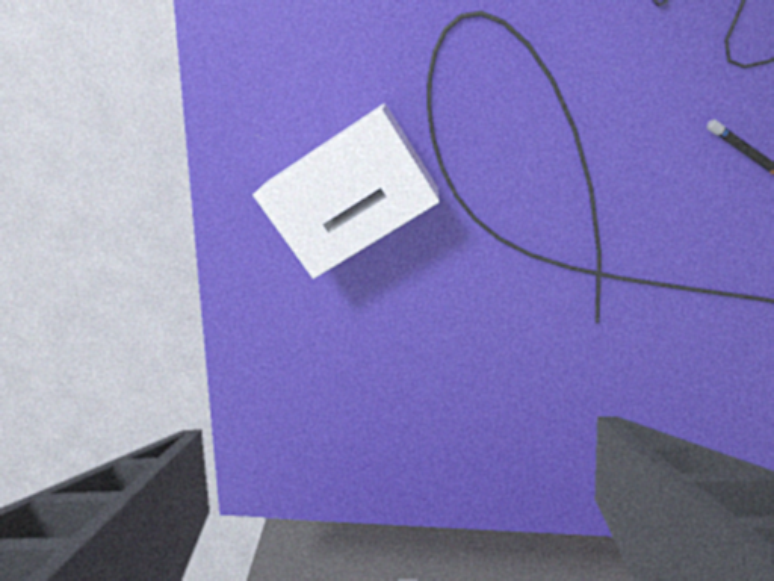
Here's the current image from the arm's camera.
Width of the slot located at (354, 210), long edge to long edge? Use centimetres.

0.9cm

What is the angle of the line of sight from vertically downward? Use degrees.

22 degrees

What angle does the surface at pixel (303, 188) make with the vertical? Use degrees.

90 degrees

